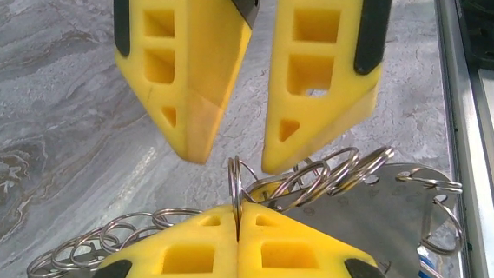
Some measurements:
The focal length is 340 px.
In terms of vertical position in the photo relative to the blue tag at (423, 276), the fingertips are further up.
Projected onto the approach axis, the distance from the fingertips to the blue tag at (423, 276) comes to 0.012 meters.
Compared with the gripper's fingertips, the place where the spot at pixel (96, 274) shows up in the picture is lower.
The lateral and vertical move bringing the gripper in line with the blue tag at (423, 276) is 0.066 meters right and 0.036 meters down.
